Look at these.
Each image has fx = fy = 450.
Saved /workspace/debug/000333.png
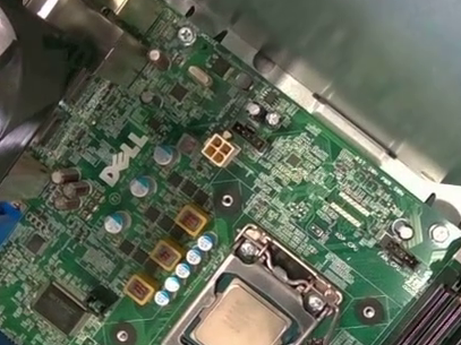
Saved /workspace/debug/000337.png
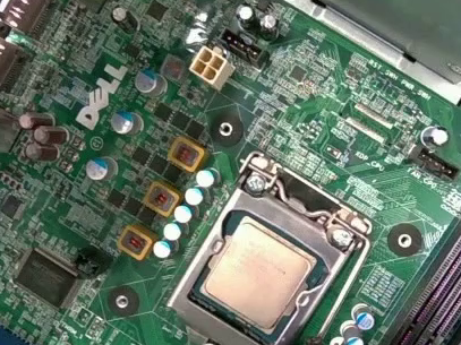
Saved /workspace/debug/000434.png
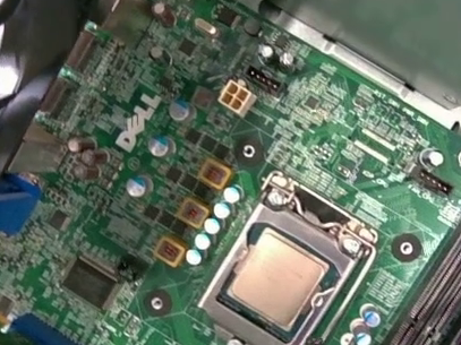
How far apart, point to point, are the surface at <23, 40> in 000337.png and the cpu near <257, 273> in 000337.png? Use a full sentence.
distance from the surface at <23, 40> in 000337.png to the cpu near <257, 273> in 000337.png is roughly 12.2 cm
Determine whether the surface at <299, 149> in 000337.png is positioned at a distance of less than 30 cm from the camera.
Yes.
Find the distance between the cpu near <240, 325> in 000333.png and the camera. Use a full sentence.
By my estimate, the cpu near <240, 325> in 000333.png is 18.2 cm from the camera.
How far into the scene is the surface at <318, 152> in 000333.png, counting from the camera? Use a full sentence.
The picture puts the surface at <318, 152> in 000333.png at a depth of 18.5 cm.
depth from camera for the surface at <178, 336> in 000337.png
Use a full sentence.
The depth of the surface at <178, 336> in 000337.png is 16.8 cm.
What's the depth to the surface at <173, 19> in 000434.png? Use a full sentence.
The camera is separated from the surface at <173, 19> in 000434.png by 18.9 cm.
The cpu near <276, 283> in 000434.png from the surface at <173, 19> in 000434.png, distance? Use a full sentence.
The distance of the cpu near <276, 283> in 000434.png from the surface at <173, 19> in 000434.png is about 11.5 cm.
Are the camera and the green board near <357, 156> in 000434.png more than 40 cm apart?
No.
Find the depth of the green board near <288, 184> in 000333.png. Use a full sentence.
The z-distance from the camera to the green board near <288, 184> in 000333.png is 18.6 cm.
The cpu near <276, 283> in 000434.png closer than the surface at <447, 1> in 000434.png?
No.
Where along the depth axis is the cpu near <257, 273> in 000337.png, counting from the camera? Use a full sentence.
In camera coordinates, the cpu near <257, 273> in 000337.png has a depth of 15.7 cm.
